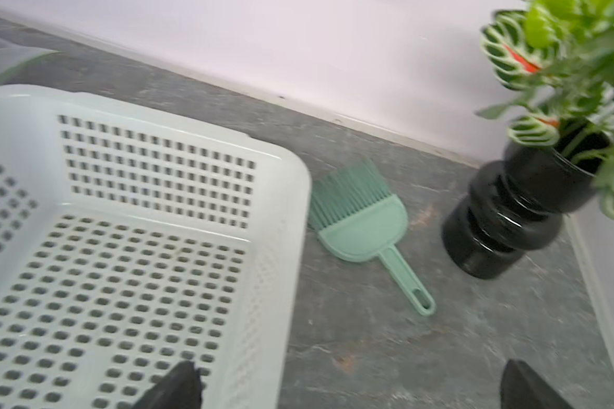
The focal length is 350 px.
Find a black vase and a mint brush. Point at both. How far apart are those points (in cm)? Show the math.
Black vase: pixel (504, 223), depth: about 35.7 cm
Mint brush: pixel (357, 218), depth: about 41.8 cm
Offset in the image plane: about 14.6 cm
Depth offset = 41.8 - 35.7 = 6.1 cm
Distance = sqrt(offset in the image plane^2 + depth offset^2) = sqrt(14.6^2 + 6.1^2) = 15.8 cm
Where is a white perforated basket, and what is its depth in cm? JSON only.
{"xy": [75, 236], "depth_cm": 32.3}
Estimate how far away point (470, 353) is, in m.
0.361
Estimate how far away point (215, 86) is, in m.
0.509
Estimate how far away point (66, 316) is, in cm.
28.3
